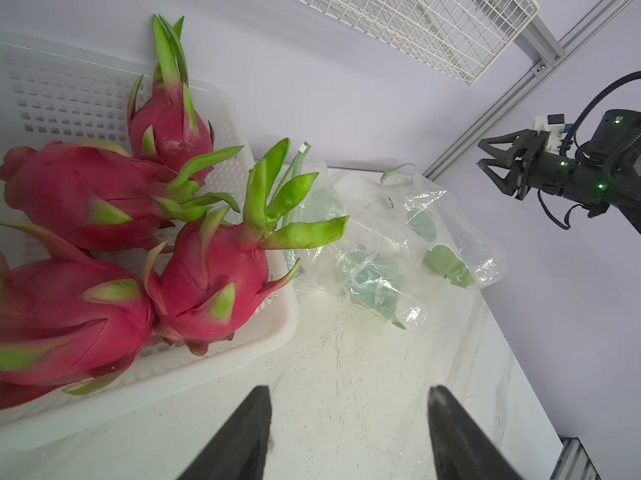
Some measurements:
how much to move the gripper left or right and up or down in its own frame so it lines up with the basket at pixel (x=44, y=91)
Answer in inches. 13 in to the left, 4 in up
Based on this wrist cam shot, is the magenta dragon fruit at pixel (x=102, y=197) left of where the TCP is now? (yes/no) yes
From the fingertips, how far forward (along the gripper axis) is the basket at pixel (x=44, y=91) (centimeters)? 28 cm
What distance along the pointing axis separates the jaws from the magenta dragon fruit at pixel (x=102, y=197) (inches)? 7 in
